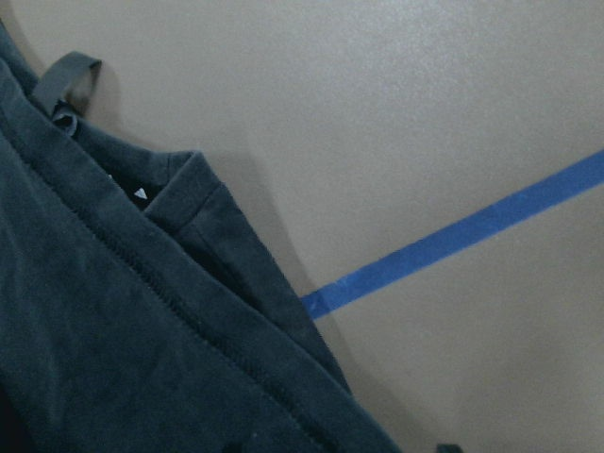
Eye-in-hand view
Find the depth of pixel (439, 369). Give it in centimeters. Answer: 15.6 cm.
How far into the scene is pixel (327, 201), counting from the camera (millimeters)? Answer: 171 mm.
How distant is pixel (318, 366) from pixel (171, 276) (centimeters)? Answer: 6.5 cm.
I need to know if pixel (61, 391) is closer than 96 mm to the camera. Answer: No.
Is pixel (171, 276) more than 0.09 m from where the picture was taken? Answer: Yes.
